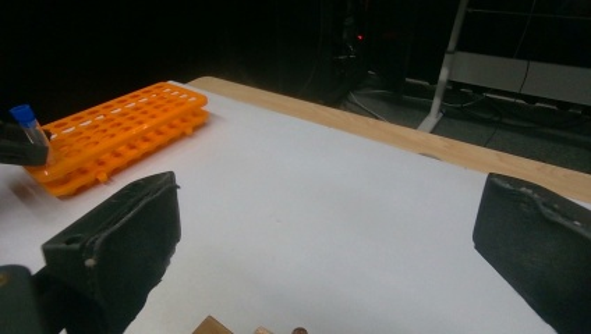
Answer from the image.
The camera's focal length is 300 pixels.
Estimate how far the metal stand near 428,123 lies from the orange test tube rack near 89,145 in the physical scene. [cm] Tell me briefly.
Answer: Close to 162.5 cm.
